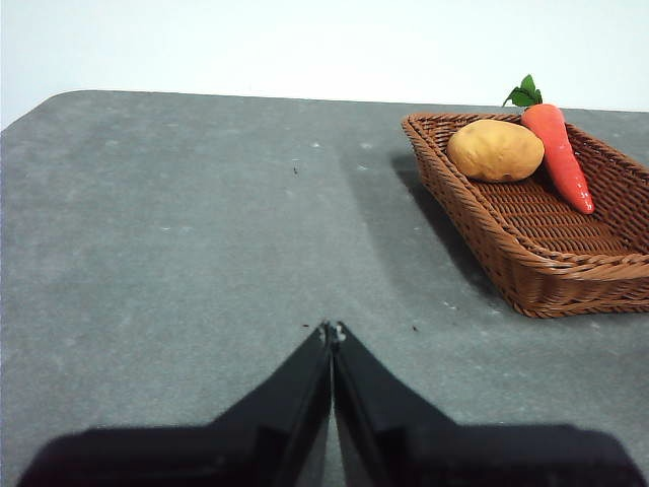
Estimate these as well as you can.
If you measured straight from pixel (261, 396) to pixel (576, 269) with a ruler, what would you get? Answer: 0.235 m
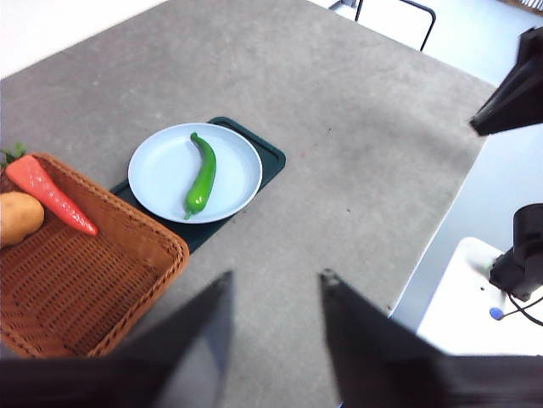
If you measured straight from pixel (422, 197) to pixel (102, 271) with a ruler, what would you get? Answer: 0.498 m
